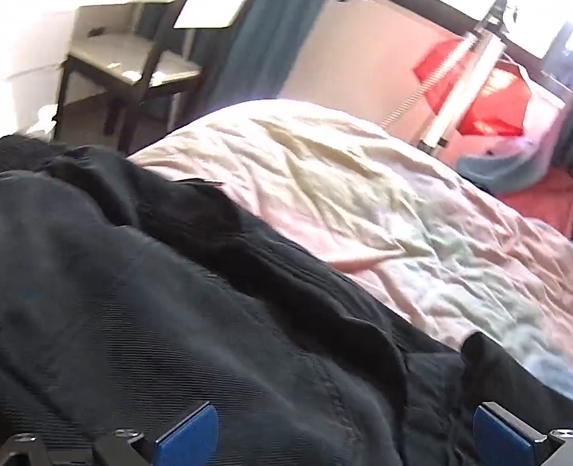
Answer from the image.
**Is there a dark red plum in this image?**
No.

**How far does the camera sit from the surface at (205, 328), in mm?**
Approx. 260 mm.

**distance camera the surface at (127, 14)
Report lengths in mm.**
Approx. 1751 mm.

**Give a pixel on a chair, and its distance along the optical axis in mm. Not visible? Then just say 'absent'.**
(161, 51), 1269 mm

